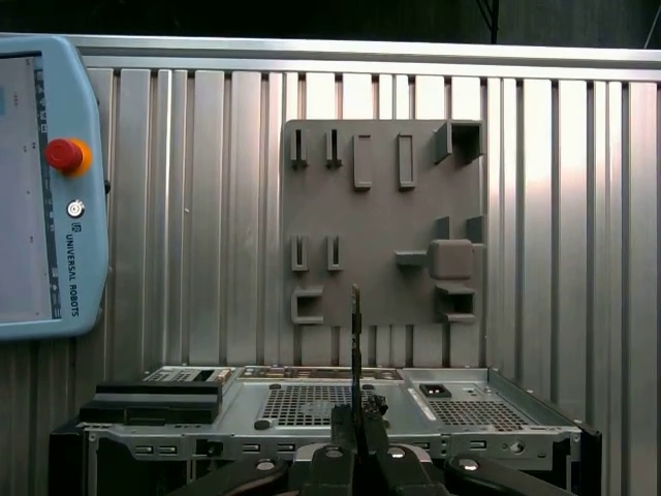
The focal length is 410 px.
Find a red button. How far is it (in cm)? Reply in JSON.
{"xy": [63, 154], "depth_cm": 37.1}
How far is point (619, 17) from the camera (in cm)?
132.0
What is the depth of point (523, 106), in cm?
44.6
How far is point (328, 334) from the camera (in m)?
0.433
